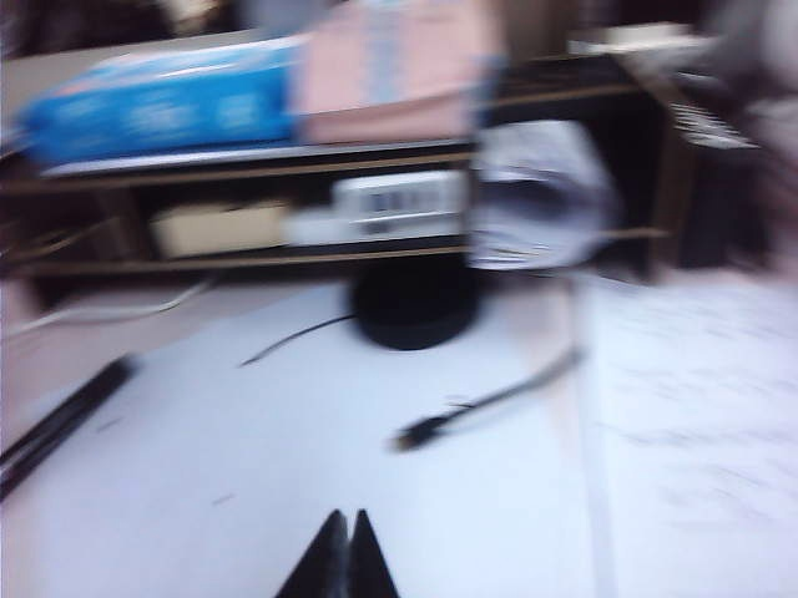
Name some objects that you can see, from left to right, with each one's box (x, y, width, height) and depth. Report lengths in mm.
black pen: [0, 356, 133, 146], 316 mm
white cable: [2, 275, 215, 65], 450 mm
white paper sheet: [2, 285, 590, 313], 296 mm
blue plastic package: [20, 36, 282, 127], 368 mm
beige box: [150, 201, 138, 57], 409 mm
white electronic device: [284, 171, 184, 74], 378 mm
pink bag: [292, 0, 212, 143], 333 mm
black round base: [352, 255, 127, 95], 378 mm
black cable: [395, 349, 187, 101], 292 mm
white paper sheet: [582, 283, 216, 315], 290 mm

